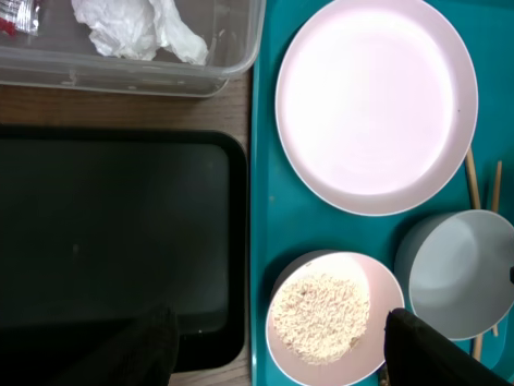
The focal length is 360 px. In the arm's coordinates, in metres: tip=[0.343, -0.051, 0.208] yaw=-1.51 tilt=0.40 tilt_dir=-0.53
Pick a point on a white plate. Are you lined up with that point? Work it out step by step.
White plate: at (377, 97)
Spot straight below the gripper: (225, 206)
Error right in the picture ≈ 0.135 m
Error up in the picture ≈ 0.095 m
Picture right, in the arm's axes = (cos(yaw), sin(yaw)) = (cos(-1.51), sin(-1.51)) = (0.061, -0.998)
Picture up, in the arm's axes = (-sin(yaw), cos(yaw)) = (0.998, 0.061)
Move = error right * picture right + error up * picture up = 0.135 * (0.061, -0.998) + 0.095 * (0.998, 0.061) = (0.103, -0.129) m
Goal = tip + move = (0.343, -0.051) + (0.103, -0.129) = (0.446, -0.180) m
Distance to move = sqrt(0.103^2 + (-0.129)^2) = 0.165 m
Lined up (within 0.02 m)? 0.165 >= 0.02, so no
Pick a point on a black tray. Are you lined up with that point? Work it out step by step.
Black tray: at (92, 217)
Spot straight below the gripper: (225, 206)
Error right in the picture ≈ -0.106 m
Error up in the picture ≈ -0.007 m
Picture right, in the arm's axes = (cos(yaw), sin(yaw)) = (cos(-1.51), sin(-1.51)) = (0.061, -0.998)
Picture up, in the arm's axes = (-sin(yaw), cos(yaw)) = (0.998, 0.061)
Move = error right * picture right + error up * picture up = -0.106 * (0.061, -0.998) + (-0.007) * (0.998, 0.061) = (-0.013, 0.105) m
Goal = tip + move = (0.343, -0.051) + (-0.013, 0.105) = (0.330, 0.054) m
Distance to move = sqrt((-0.013)^2 + 0.105^2) = 0.106 m
Lined up (within 0.02 m)? 0.106 >= 0.02, so no
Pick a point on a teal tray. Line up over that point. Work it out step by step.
Teal tray: at (511, 28)
Spot straight below the gripper: (225, 206)
Error right in the picture ≈ 0.277 m
Error up in the picture ≈ 0.167 m
Picture right, in the arm's axes = (cos(yaw), sin(yaw)) = (cos(-1.51), sin(-1.51)) = (0.061, -0.998)
Picture up, in the arm's axes = (-sin(yaw), cos(yaw)) = (0.998, 0.061)
Move = error right * picture right + error up * picture up = 0.277 * (0.061, -0.998) + 0.167 * (0.998, 0.061) = (0.184, -0.266) m
Goal = tip + move = (0.343, -0.051) + (0.184, -0.266) = (0.527, -0.317) m
Distance to move = sqrt(0.184^2 + (-0.266)^2) = 0.323 m
Already lined up (within 0.02 m)? 0.323 >= 0.02, so no
